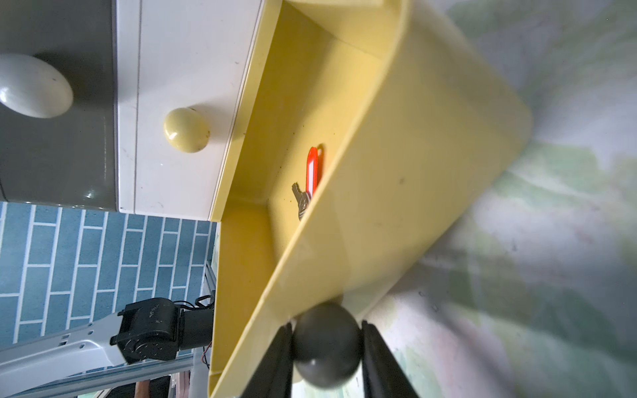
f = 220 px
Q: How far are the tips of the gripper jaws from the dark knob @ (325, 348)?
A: 1.8 cm
